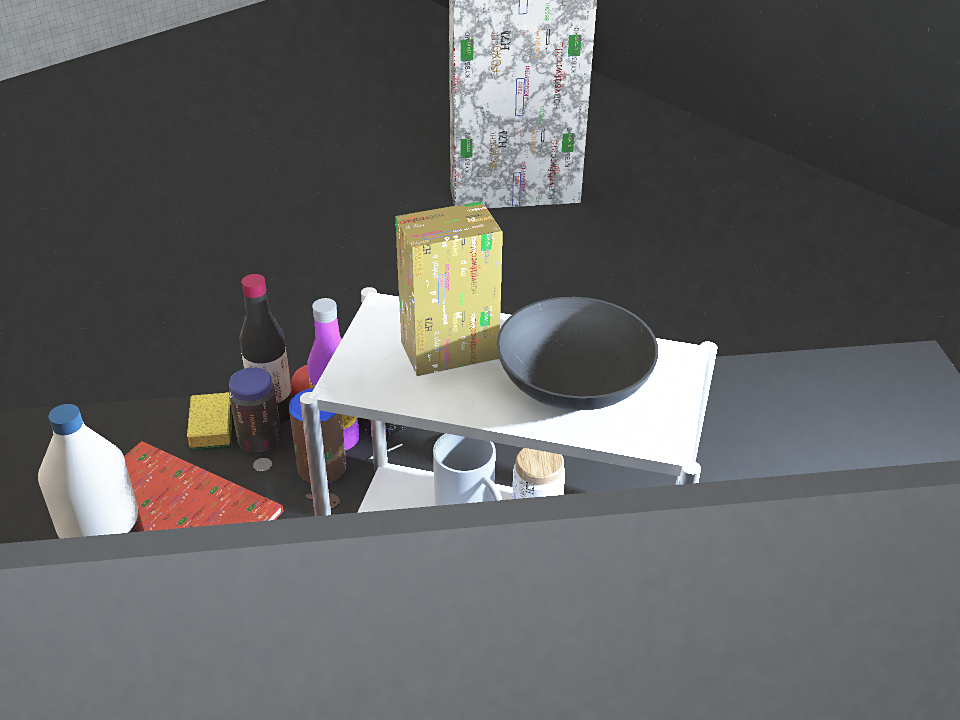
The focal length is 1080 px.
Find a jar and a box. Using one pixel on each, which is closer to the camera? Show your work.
Jar: pixel (254, 409), depth: about 143.7 cm
Box: pixel (449, 286), depth: about 110.2 cm
Comparison: 110.2 < 143.7
Closer: box
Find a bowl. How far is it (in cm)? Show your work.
Position in the image: (577, 352)
Edge pixels: (498, 354), (658, 354)
Span in pixels = 658 - 498 = 160 px
Real span: about 16.8 cm
Depth = focal length * real span / span in pixels = 1080 * 16.8 / 160 = 113.4 cm
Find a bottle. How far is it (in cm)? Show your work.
Position in the image: (265, 341)
Edge pixels: (242, 352), (285, 345)
Span in pixels = sqrt((285 - 242)^2 + (352 - 345)^2) = 44 px
Real span: about 5.7 cm
Depth = focal length * real span / span in pixels = 1080 * 5.7 / 44 = 139.9 cm
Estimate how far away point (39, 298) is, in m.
2.969
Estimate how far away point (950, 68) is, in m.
3.088
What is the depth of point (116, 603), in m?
0.655
